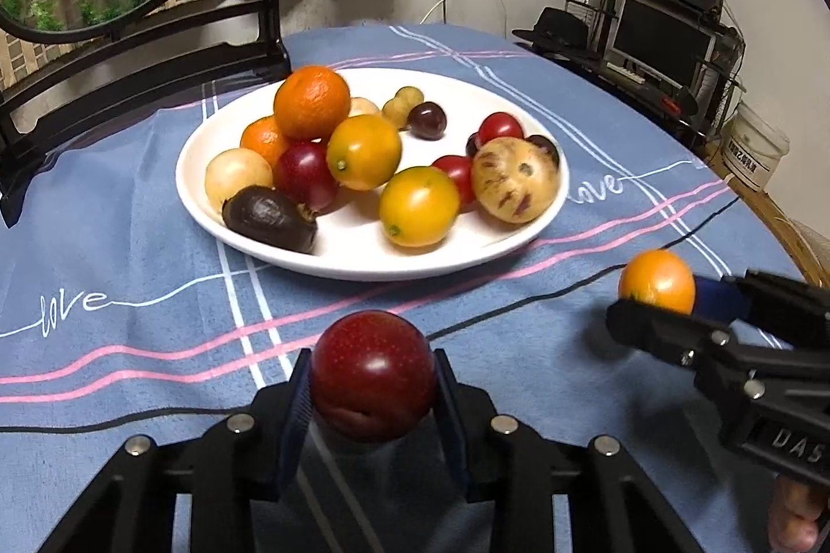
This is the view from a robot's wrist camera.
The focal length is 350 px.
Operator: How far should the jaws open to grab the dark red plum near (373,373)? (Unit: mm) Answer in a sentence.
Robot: The dark red plum near (373,373) is roughly 37 millimetres across.
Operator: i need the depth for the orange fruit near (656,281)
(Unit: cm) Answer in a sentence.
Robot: The camera sees the orange fruit near (656,281) at a depth of 10.0 centimetres.
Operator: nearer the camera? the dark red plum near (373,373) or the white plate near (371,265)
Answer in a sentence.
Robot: The nearer to the camera, of the dark red plum near (373,373) and the white plate near (371,265), is the dark red plum.
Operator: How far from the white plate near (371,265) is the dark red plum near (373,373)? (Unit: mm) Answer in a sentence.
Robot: Measured in 3D, the distance from the dark red plum near (373,373) to the white plate near (371,265) is 51 millimetres.
